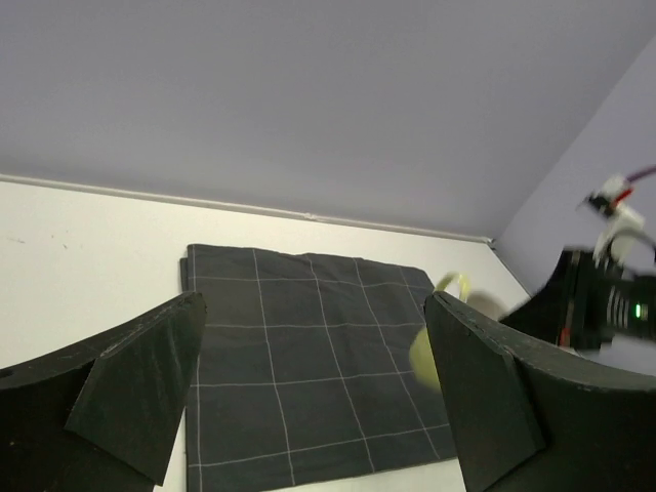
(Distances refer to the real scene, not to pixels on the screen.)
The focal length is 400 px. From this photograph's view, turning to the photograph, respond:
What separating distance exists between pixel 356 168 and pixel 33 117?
1.781 feet

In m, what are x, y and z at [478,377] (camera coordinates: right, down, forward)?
(0.036, 0.031, 0.099)

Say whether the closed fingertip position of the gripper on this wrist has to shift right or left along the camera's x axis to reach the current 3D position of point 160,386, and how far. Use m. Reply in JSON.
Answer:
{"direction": "left", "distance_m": 0.042}

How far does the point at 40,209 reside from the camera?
587mm

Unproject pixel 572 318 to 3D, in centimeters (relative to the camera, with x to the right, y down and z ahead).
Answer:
(22.7, 6.2, 37.4)

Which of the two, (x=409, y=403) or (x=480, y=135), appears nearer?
(x=409, y=403)

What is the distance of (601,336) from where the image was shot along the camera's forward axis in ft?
1.203

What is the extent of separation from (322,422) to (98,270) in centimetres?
36.0

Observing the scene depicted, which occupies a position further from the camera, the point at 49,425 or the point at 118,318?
the point at 118,318

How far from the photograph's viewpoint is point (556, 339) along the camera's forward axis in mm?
388

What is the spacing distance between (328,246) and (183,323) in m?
0.648

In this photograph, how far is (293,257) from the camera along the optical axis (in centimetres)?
69.2

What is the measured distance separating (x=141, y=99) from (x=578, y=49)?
802 mm

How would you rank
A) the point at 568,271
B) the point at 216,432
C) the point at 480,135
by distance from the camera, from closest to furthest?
the point at 568,271, the point at 216,432, the point at 480,135

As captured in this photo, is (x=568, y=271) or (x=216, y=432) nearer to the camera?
(x=568, y=271)

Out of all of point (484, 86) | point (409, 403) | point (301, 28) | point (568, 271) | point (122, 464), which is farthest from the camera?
point (484, 86)

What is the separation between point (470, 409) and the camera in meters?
0.104

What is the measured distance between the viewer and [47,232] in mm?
560

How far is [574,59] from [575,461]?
0.937 metres

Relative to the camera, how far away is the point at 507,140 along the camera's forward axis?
34.31 inches

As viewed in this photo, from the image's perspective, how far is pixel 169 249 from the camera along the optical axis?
2.026 feet

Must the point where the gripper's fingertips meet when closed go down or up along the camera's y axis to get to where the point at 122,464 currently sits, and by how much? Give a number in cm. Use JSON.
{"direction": "down", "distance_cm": 3.3}

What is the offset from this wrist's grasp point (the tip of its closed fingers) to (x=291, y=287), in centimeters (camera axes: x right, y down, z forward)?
(-5.6, 4.0, 48.7)

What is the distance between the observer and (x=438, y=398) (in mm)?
578

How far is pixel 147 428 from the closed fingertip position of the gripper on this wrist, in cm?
6.9

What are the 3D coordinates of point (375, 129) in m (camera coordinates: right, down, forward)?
(0.085, -0.233, 0.764)

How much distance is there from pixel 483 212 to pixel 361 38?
0.550 m
